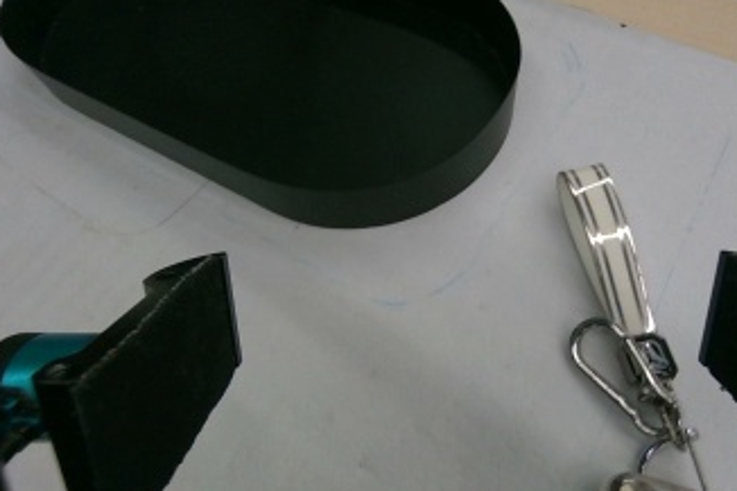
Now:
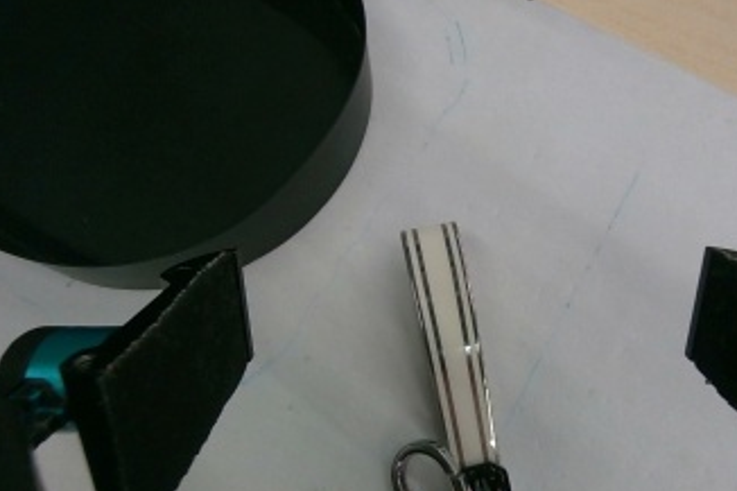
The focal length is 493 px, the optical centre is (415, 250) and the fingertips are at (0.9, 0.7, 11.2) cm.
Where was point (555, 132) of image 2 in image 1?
[658, 112]
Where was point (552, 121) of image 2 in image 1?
[654, 105]
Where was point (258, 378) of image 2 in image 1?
[452, 287]
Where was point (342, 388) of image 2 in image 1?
[518, 290]
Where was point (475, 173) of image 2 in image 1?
[601, 142]
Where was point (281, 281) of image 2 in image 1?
[460, 220]
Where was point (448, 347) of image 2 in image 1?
[606, 234]
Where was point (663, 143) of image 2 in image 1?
out of view
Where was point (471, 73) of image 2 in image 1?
[586, 77]
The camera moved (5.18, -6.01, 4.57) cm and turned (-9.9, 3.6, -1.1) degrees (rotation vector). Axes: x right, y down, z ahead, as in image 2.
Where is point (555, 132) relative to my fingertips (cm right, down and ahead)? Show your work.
Match in image 1: (658, 112)
Lens distortion: small
Corrected for the turn = (658, 112) rotated by (9.9, -3.6, 1.1) degrees = (638, 25)
Parallax in y = 25 - 132 = -107 px
Pixels from centre = 25 - 250 = -225 px
Depth = (focal length * move down - pixels from centre * move ahead) / parallax = (493 * (-6.01) - (-225) * 4.57) / (-107) = (-2962.93 - (-1028.25)) / (-107) = -1934.68 / (-107) = 18.1 cm
Right of the camera = (x - centre x) * depth / focal length = (555 - 415) * 18.1 / 493 = 5.1 cm
Down from the camera = (y - centre y) * depth / focal length = (132 - 250) * 18.1 / 493 = -4.3 cm
From the fingertips = (right, down, depth) - fingertips = (5.1, -4.3, 18.1) - (0.9, 0.7, 11.2) = (4.2, -5.0, 6.9) cm
Between the fingers? no
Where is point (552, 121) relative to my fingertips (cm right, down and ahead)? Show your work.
Match in image 1: (654, 105)
Lens distortion: small
Corrected for the turn = (654, 105) rotated by (9.9, -3.6, 1.1) degrees = (635, 17)
Parallax in y = 17 - 121 = -104 px
Pixels from centre = 17 - 250 = -233 px
Depth = (focal length * move down - pixels from centre * move ahead) / parallax = (493 * (-6.01) - (-233) * 4.57) / (-104) = (-2962.93 - (-1064.81)) / (-104) = -1898.12 / (-104) = 18.3 cm
Right of the camera = (x - centre x) * depth / focal length = (552 - 415) * 18.3 / 493 = 5.1 cm
Down from the camera = (y - centre y) * depth / focal length = (121 - 250) * 18.3 / 493 = -4.8 cm
From the fingertips = (right, down, depth) - fingertips = (5.1, -4.8, 18.3) - (0.9, 0.7, 11.2) = (4.2, -5.5, 7.1) cm
Between the fingers? no
